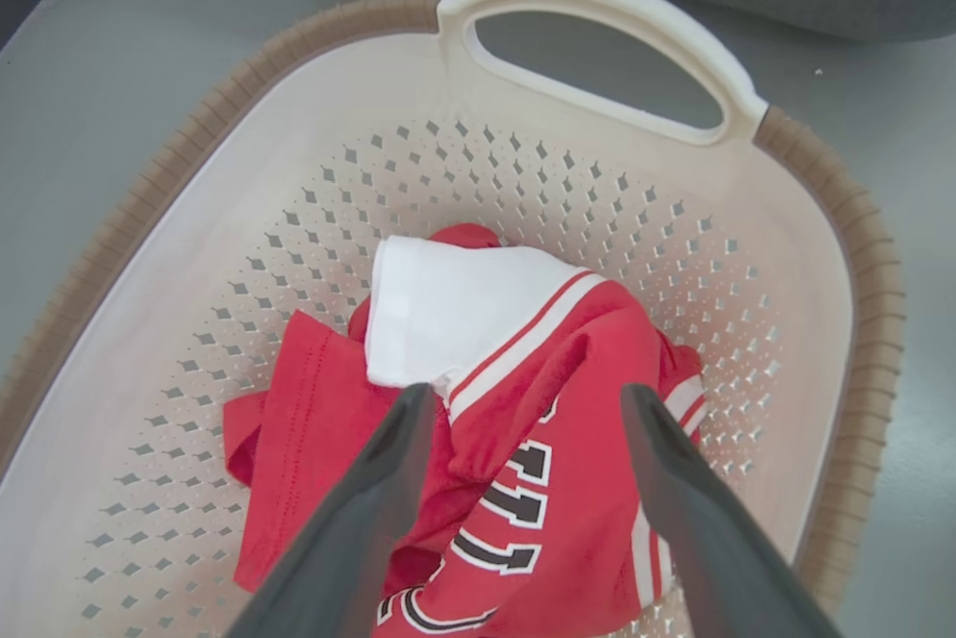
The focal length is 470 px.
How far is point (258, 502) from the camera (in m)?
0.187
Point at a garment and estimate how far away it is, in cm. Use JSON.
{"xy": [532, 558], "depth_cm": 15.4}
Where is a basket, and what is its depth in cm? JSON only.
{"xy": [322, 159], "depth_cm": 20.2}
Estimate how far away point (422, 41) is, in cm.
16.5
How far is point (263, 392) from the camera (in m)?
0.212
